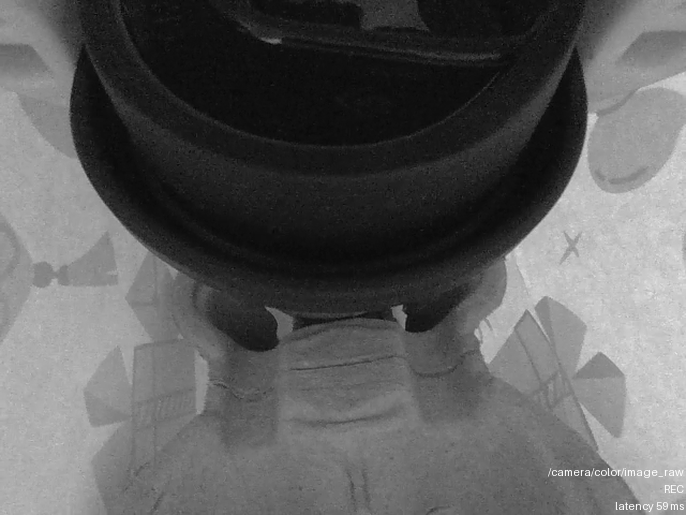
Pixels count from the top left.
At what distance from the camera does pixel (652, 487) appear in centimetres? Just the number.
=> 15.2
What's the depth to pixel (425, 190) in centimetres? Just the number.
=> 5.5
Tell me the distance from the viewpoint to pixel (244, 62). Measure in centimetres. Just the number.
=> 6.0
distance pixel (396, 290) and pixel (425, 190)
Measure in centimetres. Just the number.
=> 1.5
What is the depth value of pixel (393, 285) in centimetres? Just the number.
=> 6.0
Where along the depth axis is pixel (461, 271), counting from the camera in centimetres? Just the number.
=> 6.2
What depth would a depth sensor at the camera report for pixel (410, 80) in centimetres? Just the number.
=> 5.8
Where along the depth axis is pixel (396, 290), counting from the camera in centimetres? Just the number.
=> 6.1
